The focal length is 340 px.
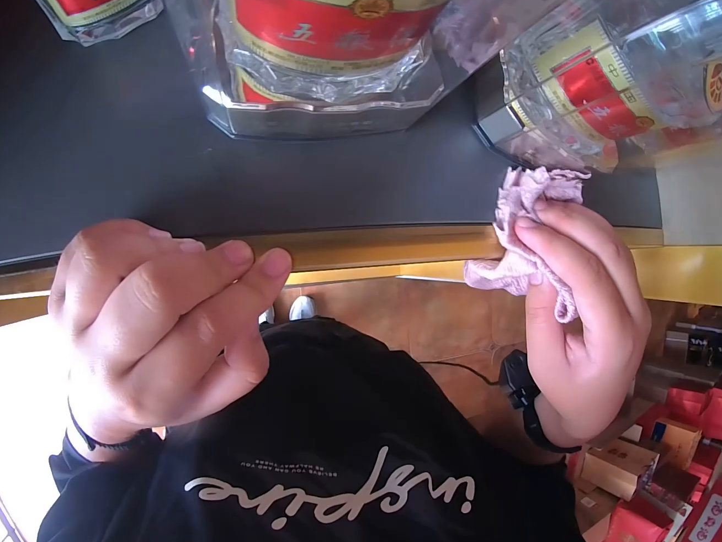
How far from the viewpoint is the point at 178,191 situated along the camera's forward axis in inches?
5.32

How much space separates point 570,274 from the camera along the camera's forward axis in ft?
0.483

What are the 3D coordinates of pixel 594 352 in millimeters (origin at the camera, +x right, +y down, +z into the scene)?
(123, 42, 144)

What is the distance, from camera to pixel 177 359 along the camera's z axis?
0.342 feet

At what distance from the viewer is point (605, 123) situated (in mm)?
127

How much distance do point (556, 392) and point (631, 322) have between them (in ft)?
0.224

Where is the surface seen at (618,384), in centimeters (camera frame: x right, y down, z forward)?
(15.1, 6.6, 14.9)

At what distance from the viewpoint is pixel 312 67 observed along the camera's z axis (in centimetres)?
10.3

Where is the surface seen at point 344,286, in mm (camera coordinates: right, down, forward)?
(-71, 68, 1494)

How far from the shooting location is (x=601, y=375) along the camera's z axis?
14.4 cm

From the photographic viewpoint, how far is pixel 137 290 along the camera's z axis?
87 mm

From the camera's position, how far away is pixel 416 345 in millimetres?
1619

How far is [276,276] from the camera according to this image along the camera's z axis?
0.456ft
